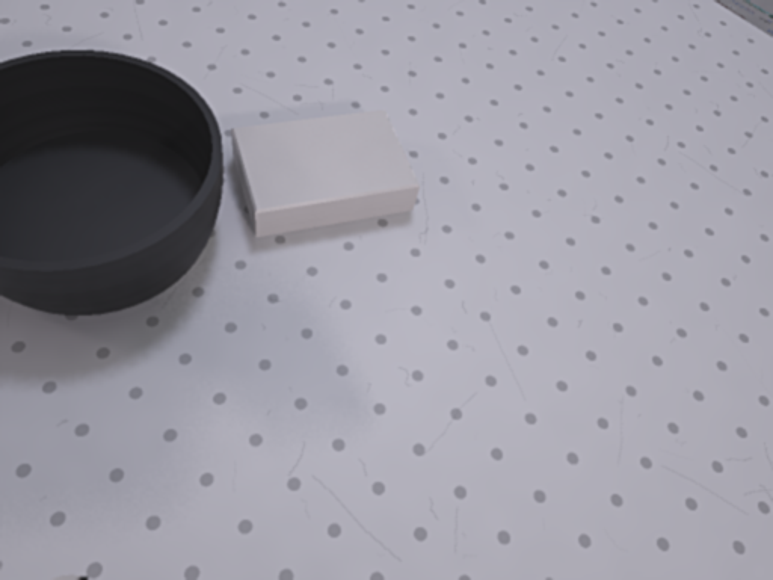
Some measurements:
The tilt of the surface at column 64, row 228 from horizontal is 0°.
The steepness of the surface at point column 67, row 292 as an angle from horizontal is 85°.
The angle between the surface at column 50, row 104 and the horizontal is 81°.
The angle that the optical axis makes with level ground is 57°.
